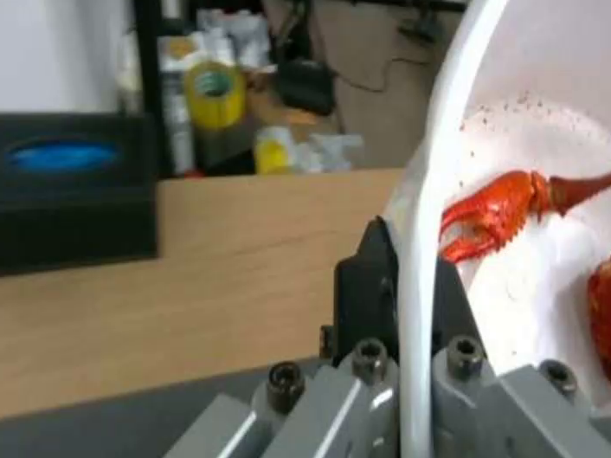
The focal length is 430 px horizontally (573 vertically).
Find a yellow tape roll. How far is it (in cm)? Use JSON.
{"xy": [213, 86], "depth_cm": 92.9}
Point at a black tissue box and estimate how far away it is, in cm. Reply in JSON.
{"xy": [54, 191], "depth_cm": 48.3}
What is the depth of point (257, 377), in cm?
51.8
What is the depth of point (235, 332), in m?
0.545
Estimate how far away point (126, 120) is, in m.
0.566
